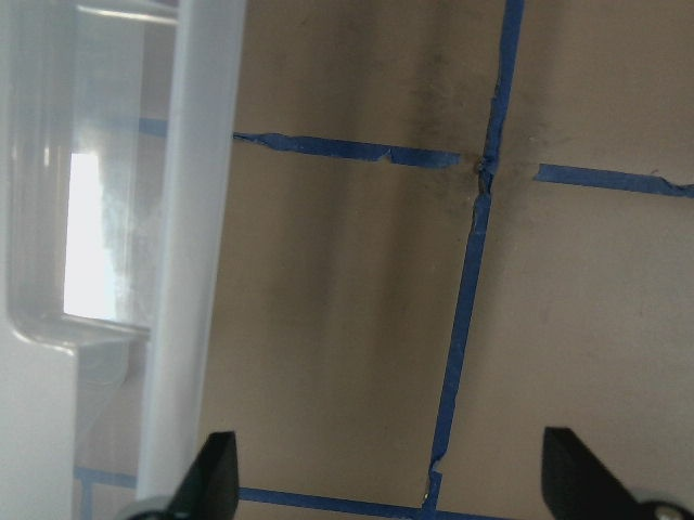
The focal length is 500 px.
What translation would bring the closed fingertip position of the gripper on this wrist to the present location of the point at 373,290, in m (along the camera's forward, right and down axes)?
(0.153, 0.002, -0.039)

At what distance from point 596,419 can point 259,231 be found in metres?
0.250

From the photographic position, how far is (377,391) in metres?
0.327

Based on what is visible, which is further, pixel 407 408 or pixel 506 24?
pixel 407 408

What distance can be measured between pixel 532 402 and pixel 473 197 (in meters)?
0.141

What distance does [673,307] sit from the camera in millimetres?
309

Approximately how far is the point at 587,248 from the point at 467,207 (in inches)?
3.03

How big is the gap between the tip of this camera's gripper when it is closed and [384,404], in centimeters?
17.4

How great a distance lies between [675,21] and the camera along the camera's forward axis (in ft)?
0.899

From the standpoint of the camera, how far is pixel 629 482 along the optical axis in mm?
337

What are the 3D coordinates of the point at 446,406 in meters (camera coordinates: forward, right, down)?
(0.328, 0.061, 0.099)

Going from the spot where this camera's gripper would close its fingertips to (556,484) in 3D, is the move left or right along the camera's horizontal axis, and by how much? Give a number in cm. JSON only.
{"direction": "right", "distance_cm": 4.4}

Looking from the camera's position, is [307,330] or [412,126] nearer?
[412,126]

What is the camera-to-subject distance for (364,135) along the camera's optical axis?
0.960 feet

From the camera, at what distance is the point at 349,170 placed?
29.7cm

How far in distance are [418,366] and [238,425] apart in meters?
0.127

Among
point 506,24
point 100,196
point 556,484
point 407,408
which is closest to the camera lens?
point 556,484

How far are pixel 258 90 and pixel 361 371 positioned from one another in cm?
18.4

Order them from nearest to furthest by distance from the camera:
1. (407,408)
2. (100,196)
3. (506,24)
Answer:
(506,24), (100,196), (407,408)

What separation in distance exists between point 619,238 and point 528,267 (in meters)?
0.056

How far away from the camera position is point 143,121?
29.2 centimetres

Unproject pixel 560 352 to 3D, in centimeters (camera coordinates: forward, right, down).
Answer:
(31.8, 13.1, 6.1)

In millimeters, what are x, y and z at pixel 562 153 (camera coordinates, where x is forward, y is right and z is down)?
(291, 121, -60)

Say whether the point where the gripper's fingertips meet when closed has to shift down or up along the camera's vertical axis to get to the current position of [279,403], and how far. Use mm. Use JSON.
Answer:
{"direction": "down", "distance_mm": 37}

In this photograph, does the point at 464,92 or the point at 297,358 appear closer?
the point at 464,92

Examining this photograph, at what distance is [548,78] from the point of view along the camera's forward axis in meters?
0.283

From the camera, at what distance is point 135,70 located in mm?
286
